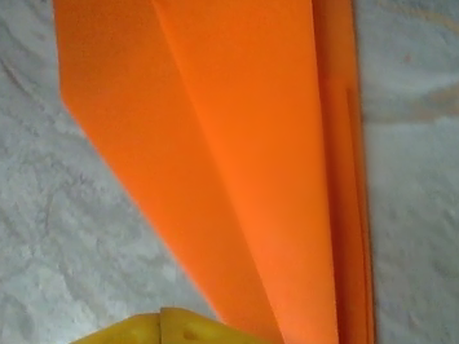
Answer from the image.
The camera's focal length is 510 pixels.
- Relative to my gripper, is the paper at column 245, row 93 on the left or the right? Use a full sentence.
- With respect to the fingers, the paper at column 245, row 93 is located on the right.
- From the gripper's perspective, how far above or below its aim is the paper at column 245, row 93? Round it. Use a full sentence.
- In the eye-in-hand camera, the up/down gap between the gripper's aim and the paper at column 245, row 93 is 0.03 m up.
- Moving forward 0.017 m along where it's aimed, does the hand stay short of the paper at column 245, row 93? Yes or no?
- Yes
